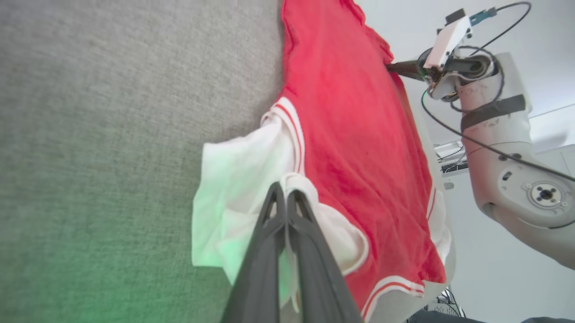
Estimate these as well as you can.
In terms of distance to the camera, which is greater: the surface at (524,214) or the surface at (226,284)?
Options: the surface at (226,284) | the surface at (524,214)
the surface at (524,214)
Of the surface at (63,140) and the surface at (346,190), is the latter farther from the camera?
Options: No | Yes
Yes
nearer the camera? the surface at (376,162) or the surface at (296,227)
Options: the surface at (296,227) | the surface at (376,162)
the surface at (296,227)
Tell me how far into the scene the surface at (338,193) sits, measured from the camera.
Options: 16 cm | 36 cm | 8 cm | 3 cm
16 cm
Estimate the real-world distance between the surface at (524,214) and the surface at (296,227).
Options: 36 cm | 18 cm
36 cm
